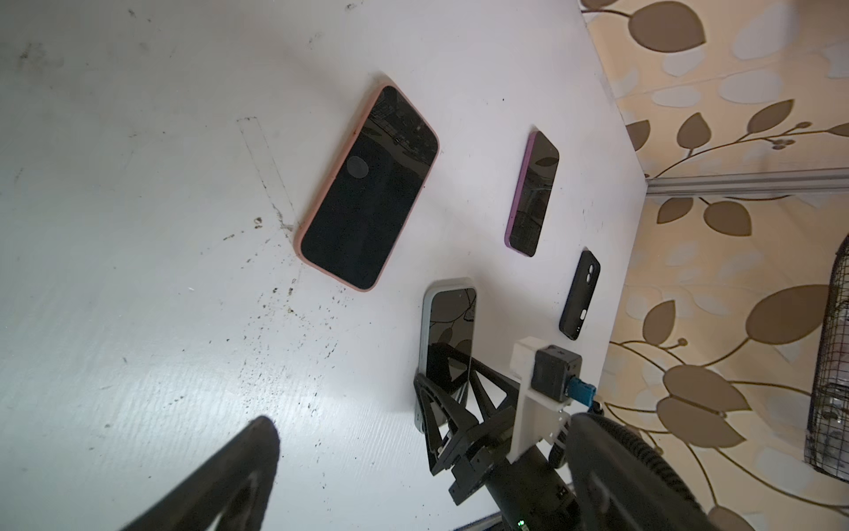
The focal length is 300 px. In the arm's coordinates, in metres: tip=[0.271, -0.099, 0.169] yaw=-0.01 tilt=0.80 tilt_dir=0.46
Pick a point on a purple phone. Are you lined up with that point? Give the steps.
Purple phone: at (541, 161)
Spot straight below the gripper: (269, 320)
Error right in the picture ~ 0.336 m
Error up in the picture ~ 0.139 m
Picture right, in the arm's axes = (cos(yaw), sin(yaw)) = (cos(-0.01), sin(-0.01)) = (1.000, -0.010)
Picture up, in the arm's axes = (-sin(yaw), cos(yaw)) = (0.010, 1.000)
Move = error right * picture right + error up * picture up = 0.336 * (1.000, -0.010) + 0.139 * (0.010, 1.000) = (0.337, 0.136) m
Goal = tip + move = (0.271, -0.099) + (0.337, 0.136) = (0.608, 0.037) m
Distance to move = sqrt(0.337**2 + 0.136**2) = 0.363 m
Lined up (within 0.02 m)? 0.363 >= 0.02, so no
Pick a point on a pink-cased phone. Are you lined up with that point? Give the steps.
Pink-cased phone: at (387, 83)
Spot straight below the gripper: (269, 320)
Error right in the picture ~ 0.092 m
Error up in the picture ~ 0.166 m
Picture right, in the arm's axes = (cos(yaw), sin(yaw)) = (cos(-0.01), sin(-0.01)) = (1.000, -0.010)
Picture up, in the arm's axes = (-sin(yaw), cos(yaw)) = (0.010, 1.000)
Move = error right * picture right + error up * picture up = 0.092 * (1.000, -0.010) + 0.166 * (0.010, 1.000) = (0.094, 0.165) m
Goal = tip + move = (0.271, -0.099) + (0.094, 0.165) = (0.365, 0.066) m
Distance to move = sqrt(0.094**2 + 0.165**2) = 0.190 m
Lined up (within 0.02 m)? 0.190 >= 0.02, so no
